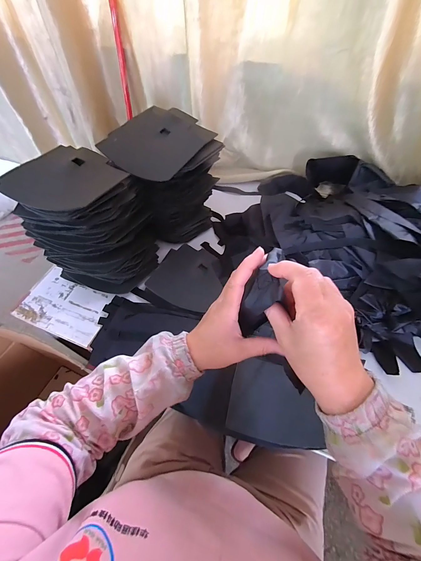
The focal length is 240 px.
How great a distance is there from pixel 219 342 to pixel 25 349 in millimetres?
1108

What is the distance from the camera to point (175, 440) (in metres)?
0.520

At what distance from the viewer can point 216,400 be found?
1.609ft

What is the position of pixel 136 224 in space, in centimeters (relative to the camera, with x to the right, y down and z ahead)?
(-18.4, -14.1, 60.9)

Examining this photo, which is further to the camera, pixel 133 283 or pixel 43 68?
pixel 43 68

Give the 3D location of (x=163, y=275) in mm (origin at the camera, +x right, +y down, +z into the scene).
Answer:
(-137, -16, 711)

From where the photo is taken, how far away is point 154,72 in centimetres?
85.0

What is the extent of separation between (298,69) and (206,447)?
1.022m

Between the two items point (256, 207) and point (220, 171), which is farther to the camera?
point (220, 171)

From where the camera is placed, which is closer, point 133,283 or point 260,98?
point 133,283

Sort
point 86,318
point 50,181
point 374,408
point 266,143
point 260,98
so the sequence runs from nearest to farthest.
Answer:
point 374,408 → point 50,181 → point 86,318 → point 260,98 → point 266,143

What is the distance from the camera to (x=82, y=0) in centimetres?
76.5

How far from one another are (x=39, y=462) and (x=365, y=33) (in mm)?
990

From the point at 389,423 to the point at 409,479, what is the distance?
4.7cm

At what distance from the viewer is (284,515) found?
1.442 feet

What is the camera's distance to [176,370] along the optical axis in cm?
28.8

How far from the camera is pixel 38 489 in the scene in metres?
0.221

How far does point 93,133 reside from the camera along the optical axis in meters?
1.001

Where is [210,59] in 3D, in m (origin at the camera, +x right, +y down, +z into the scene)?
(0.000, -0.656, 0.725)

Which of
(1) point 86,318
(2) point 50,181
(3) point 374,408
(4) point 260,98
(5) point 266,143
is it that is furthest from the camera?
(5) point 266,143

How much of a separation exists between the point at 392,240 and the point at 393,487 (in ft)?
1.688

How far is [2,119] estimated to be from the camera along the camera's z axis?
126.1 cm

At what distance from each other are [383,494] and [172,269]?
2.013ft
